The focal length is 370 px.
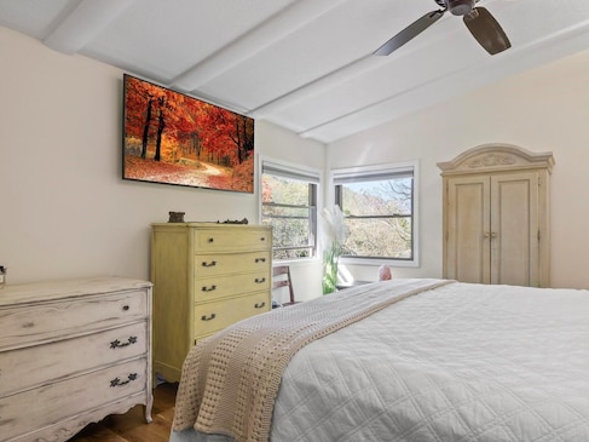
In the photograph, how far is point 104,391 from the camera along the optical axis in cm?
214

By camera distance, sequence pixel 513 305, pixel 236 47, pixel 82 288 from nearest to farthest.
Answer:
pixel 513 305
pixel 82 288
pixel 236 47

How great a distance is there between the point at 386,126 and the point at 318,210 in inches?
52.6

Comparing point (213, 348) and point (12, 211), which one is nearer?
point (213, 348)

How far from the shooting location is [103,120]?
9.06 feet

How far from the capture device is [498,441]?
76cm

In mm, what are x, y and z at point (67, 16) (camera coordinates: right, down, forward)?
(-1274, -1155, 2282)

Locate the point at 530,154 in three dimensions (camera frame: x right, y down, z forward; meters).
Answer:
(2.10, -0.59, 3.12)

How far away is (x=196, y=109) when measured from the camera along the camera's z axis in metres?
3.21

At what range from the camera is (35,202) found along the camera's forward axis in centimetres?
244

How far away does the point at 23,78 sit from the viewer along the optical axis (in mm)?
2417

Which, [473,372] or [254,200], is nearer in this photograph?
[473,372]

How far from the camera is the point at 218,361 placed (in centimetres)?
122

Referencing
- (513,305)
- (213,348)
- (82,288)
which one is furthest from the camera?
(82,288)

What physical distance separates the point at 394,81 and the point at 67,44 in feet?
8.55

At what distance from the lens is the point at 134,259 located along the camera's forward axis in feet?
9.55

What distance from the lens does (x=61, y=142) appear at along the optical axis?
2.56m

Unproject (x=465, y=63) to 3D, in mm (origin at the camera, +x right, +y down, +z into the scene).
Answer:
(1570, -1439, 3306)

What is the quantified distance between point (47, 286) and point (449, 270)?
3.17 m

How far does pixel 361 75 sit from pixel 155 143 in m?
1.86

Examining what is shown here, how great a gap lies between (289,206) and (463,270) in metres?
2.09

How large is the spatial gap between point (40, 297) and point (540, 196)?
361cm

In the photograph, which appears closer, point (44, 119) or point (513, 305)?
point (513, 305)
